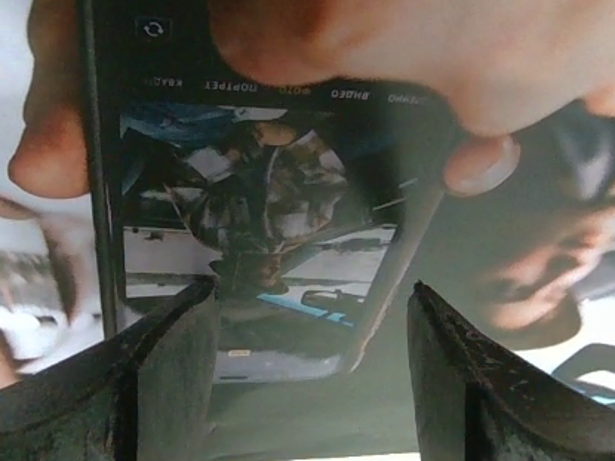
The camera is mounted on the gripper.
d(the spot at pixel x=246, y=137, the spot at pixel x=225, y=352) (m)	0.08
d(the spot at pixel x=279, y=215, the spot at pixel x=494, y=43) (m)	0.05
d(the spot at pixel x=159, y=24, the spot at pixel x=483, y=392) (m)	0.07
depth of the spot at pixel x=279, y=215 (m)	0.13
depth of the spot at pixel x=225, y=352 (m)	0.17
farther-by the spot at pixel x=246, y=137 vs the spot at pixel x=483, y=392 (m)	0.03
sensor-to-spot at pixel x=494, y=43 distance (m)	0.11
